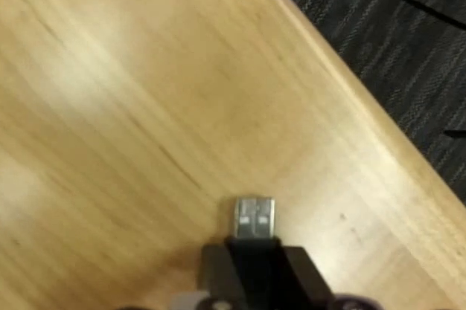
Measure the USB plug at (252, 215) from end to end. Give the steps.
Real span ≈ 1.3 cm
Endpoints: (252, 238), (253, 196)
Apparent span = √((253 - 252)² + (238 - 196)²) = 42 px
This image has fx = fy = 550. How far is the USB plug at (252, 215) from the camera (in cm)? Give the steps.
Depth = focal length × real span / apparent span = 550 × 1.3 / 42 = 17.0 cm
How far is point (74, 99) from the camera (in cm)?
16.1
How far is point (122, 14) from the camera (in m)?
0.159
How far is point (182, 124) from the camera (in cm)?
16.6
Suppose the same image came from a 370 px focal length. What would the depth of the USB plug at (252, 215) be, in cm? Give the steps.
Depth = focal length × real span / apparent span = 370 × 1.3 / 42 = 11.5 cm
